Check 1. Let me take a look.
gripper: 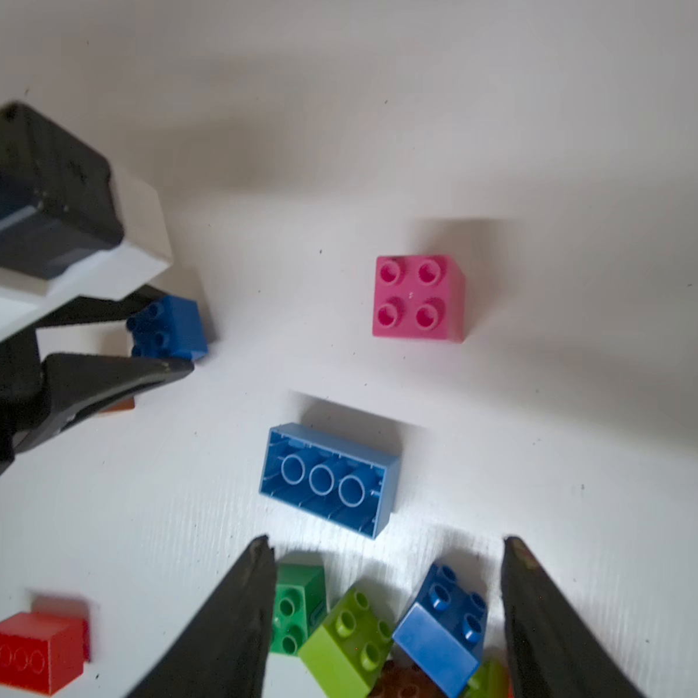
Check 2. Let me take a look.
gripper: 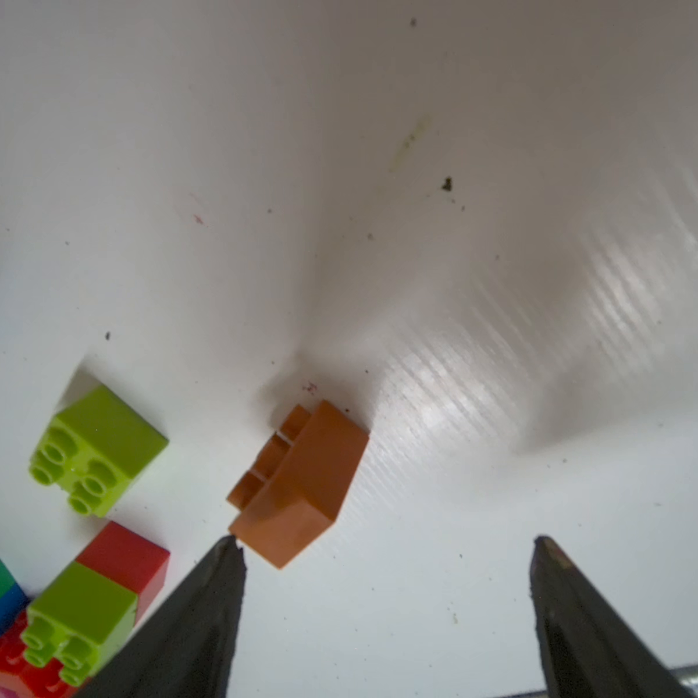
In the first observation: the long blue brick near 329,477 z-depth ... 0.185 m
